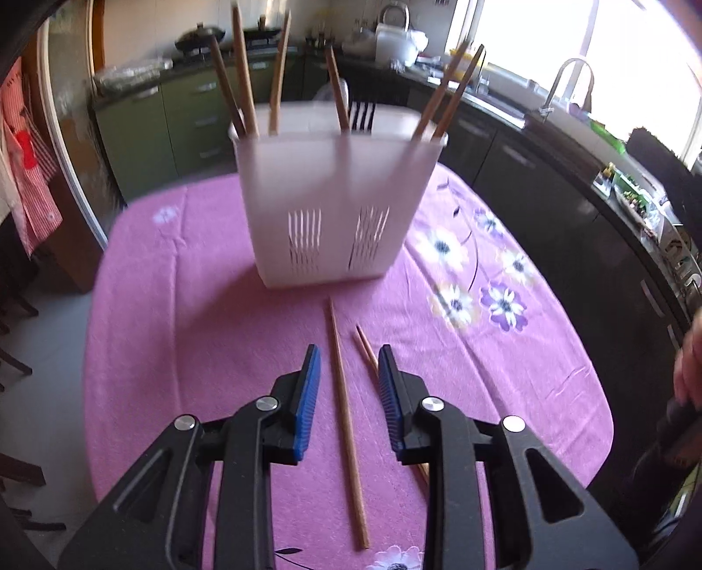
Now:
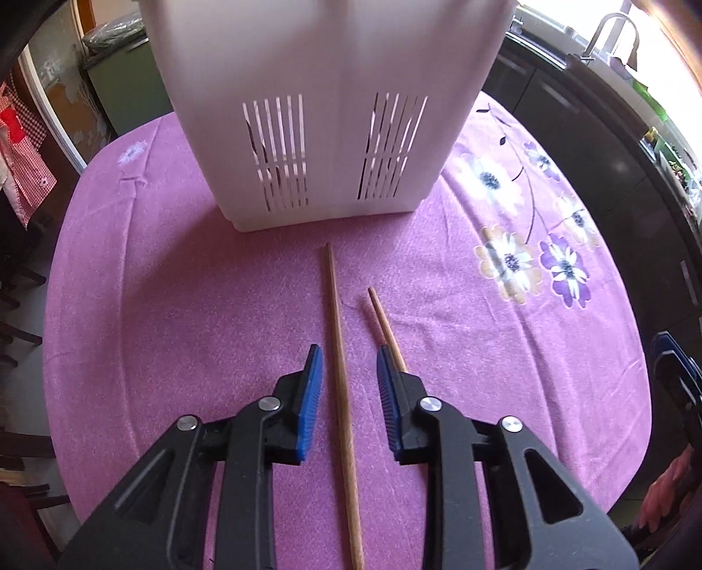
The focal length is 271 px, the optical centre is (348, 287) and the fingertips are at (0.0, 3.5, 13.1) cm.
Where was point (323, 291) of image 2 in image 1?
[327, 327]
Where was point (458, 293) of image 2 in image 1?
[416, 326]
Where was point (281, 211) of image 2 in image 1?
[300, 276]
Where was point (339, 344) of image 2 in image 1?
[339, 361]
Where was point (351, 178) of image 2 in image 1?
[344, 257]
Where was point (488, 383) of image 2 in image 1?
[442, 384]
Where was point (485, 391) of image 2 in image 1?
[439, 389]
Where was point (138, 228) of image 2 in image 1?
[184, 279]
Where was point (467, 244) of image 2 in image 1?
[422, 294]
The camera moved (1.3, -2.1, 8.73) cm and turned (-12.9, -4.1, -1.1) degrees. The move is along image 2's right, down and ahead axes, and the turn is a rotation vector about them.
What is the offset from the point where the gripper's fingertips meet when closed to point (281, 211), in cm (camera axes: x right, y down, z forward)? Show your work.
Match in image 1: (300, 276)
Lens distortion: small
Without the rotation = (300, 276) rotated by (12.9, 4.1, 1.1) degrees = (319, 213)
Disparity in x = 319 - 281 = 38 px
Pixels from centre = 319 - 348 = -29 px
Depth = (focal length * move right - pixels from centre * move ahead) / disparity = (271 * 1.3 - (-29) * 8.73) / 38 = (352.3 - (-253.17)) / 38 = 605.47 / 38 = 15.9 cm
Right of the camera ≈ -4.1 cm
Down from the camera ≈ -4.7 cm
Offset = (right, down, depth) - fingertips = (-4.1, -4.7, 15.9) - (0.0, 3.5, 13.1) = (-4.1, -8.2, 2.8) cm
Would closing now pinch that exact spot? no
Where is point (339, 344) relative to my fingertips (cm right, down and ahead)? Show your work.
Match in image 1: (339, 361)
Lens distortion: small
Without the rotation = (339, 361) rotated by (12.9, 4.1, 1.1) degrees = (358, 298)
Disparity in y = 298 - 344 = -46 px
Pixels from centre = 298 - 287 = 11 px
Depth = (focal length * move down - pixels from centre * move ahead) / disparity = (271 * (-2.1) - 11 * 8.73) / (-46) = (-569.1 - 96.03) / (-46) = -665.13 / (-46) = 14.5 cm
Right of the camera = (x - centre x) * depth / focal length = (339 - 348) * 14.5 / 271 = -0.5 cm
Down from the camera = (y - centre y) * depth / focal length = (344 - 287) * 14.5 / 271 = 3.0 cm
Offset = (right, down, depth) - fingertips = (-0.5, 3.0, 14.5) - (0.0, 3.5, 13.1) = (-0.5, -0.5, 1.4) cm
Would closing now pinch that exact spot? no
